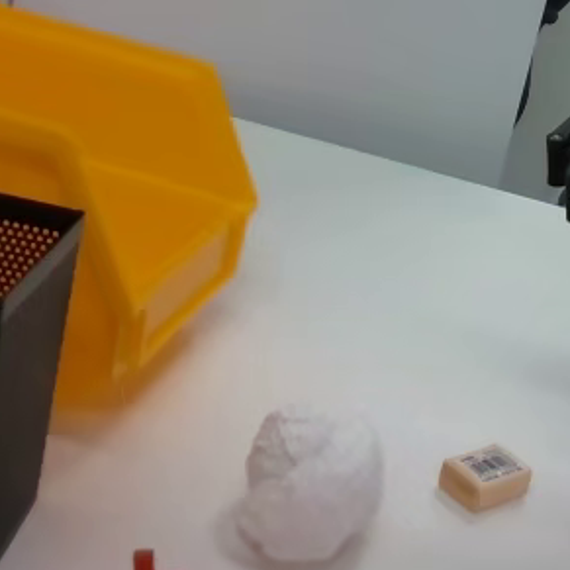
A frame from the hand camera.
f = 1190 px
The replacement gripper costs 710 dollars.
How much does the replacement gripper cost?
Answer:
710 dollars
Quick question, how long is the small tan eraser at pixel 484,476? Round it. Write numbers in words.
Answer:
four centimetres
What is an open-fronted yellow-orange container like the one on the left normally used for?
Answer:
It is used for storing and sorting small parts or items.
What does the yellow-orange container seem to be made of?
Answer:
Molded plastic
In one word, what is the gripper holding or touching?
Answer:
Nothing
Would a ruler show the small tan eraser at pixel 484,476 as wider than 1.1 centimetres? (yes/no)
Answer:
yes
